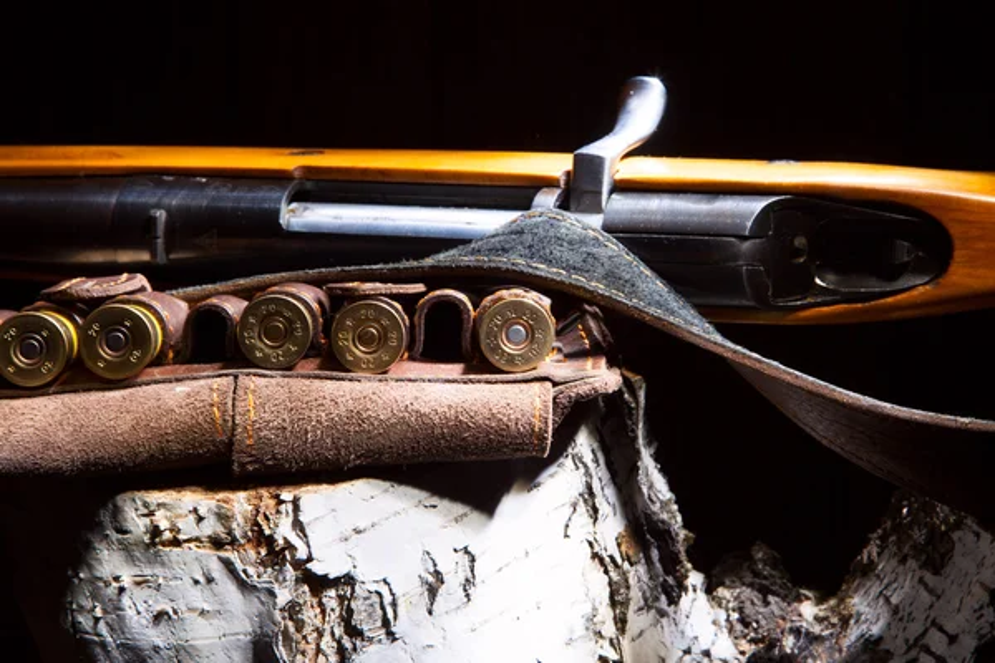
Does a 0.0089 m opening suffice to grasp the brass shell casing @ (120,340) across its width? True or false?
false
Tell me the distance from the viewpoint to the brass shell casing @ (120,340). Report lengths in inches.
16.1
